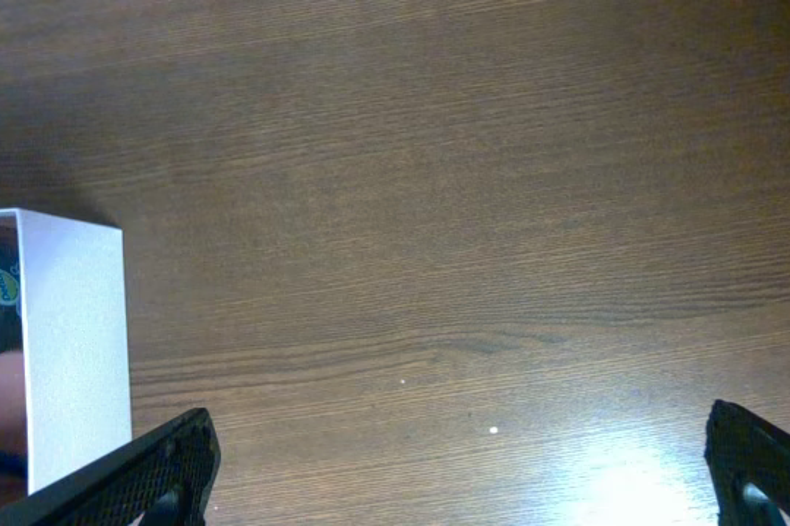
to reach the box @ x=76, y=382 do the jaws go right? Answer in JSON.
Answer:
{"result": false}
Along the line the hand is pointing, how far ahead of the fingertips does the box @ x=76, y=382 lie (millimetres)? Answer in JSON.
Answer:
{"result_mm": 172}
